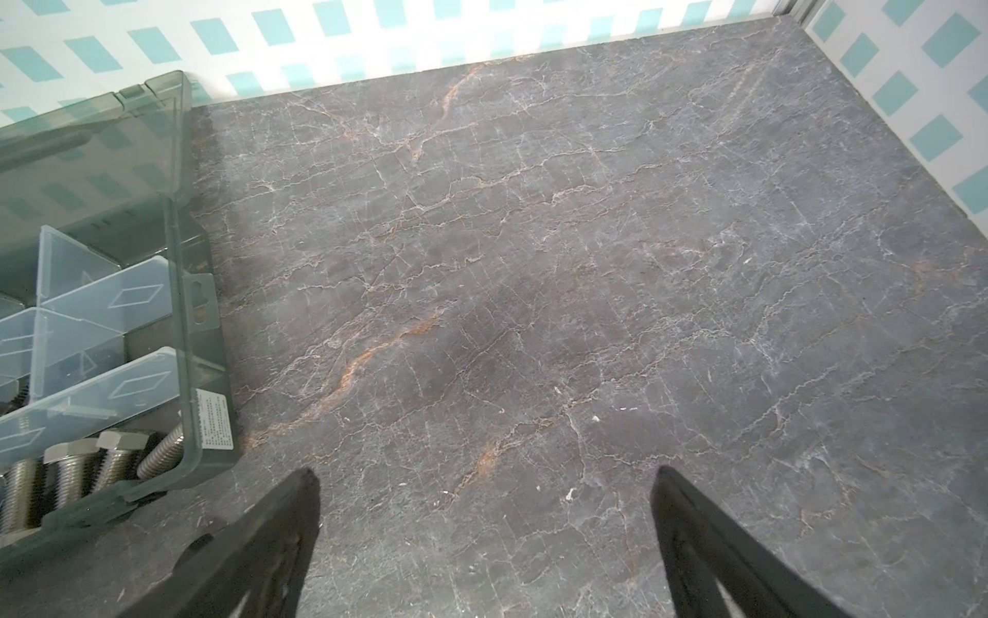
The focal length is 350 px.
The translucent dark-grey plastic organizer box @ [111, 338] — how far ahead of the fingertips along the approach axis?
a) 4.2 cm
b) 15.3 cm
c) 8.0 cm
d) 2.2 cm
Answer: b)
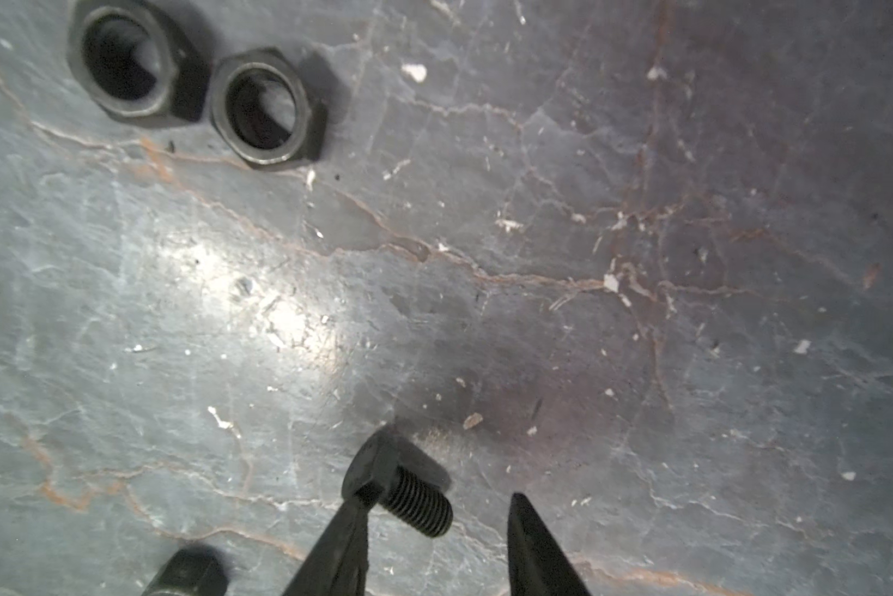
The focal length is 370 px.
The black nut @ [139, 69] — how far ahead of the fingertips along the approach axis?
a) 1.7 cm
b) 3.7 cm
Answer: b)
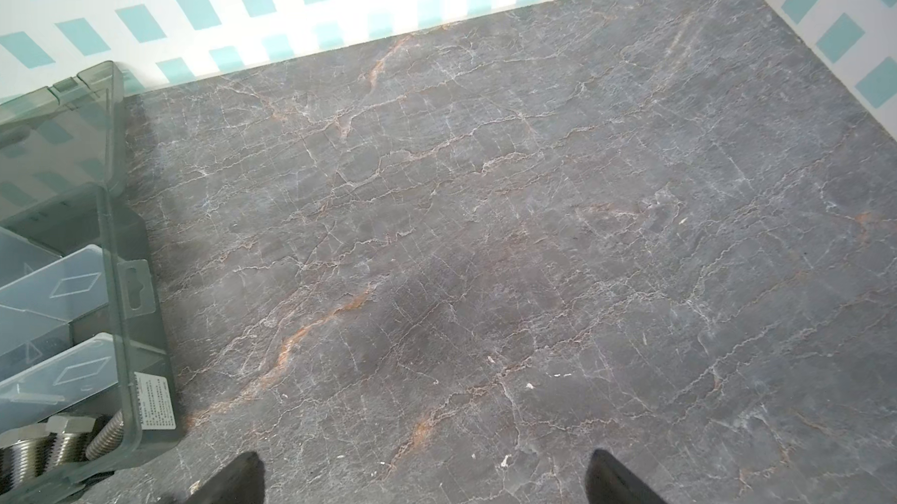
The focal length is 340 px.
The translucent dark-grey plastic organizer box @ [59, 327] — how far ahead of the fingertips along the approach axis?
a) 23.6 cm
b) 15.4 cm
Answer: b)
